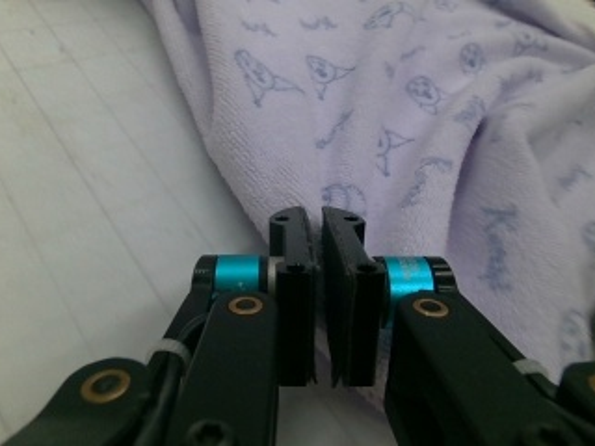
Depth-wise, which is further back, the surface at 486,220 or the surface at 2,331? The surface at 486,220.
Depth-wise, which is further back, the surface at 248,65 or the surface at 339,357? The surface at 248,65.
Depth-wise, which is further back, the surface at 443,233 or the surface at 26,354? The surface at 443,233.
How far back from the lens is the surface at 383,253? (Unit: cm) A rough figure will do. About 11 cm.
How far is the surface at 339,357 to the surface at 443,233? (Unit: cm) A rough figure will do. About 6 cm.
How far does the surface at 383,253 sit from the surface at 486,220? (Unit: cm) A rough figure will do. About 5 cm.
